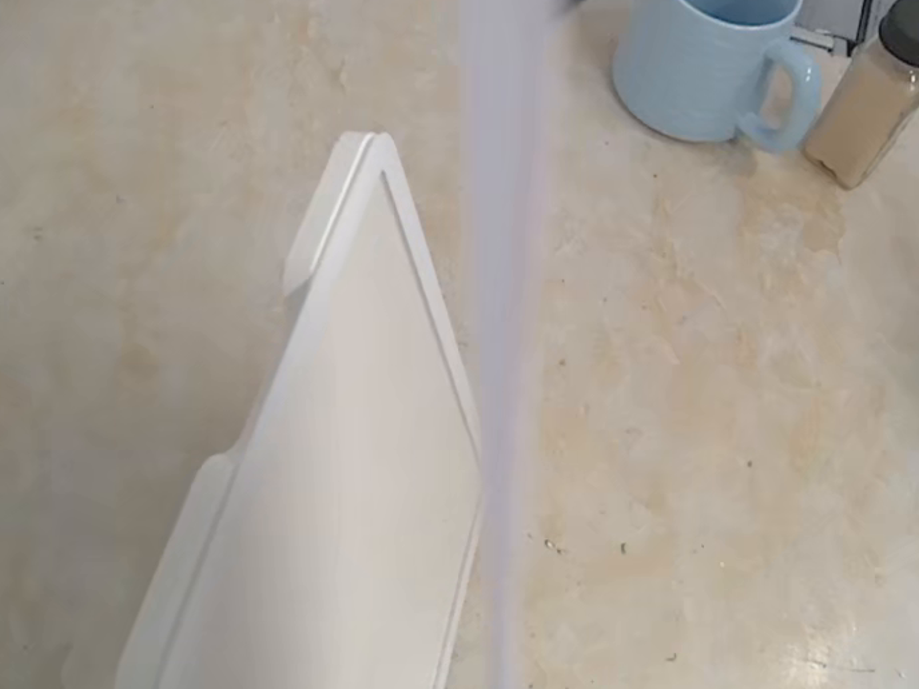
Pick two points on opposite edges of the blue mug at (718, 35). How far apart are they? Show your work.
Real size: about 10.9 cm
Opposite edges: (635, 5), (817, 71)
Size in the image = sqrt((817 - 635)^2 + (71 - 5)^2) = 194 px
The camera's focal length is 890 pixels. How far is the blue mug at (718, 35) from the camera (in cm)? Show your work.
Depth = focal length * real size / size in the image = 890 * 10.9 / 194 = 50.0 cm
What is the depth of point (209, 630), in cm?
19.4
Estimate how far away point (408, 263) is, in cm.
29.3
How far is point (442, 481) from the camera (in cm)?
35.7
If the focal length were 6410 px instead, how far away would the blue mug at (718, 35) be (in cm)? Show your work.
Depth = focal length * real size / size in the image = 6410 * 10.9 / 194 = 360.1 cm
